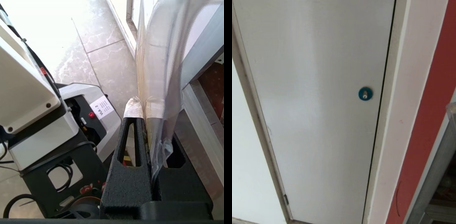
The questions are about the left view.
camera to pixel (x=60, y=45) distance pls 4.9 feet
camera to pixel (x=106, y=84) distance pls 4.6 feet
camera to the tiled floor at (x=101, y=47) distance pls 4.8 feet
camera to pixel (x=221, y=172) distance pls 1.1 feet
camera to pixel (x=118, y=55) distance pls 4.7 feet
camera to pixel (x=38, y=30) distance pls 5.1 feet
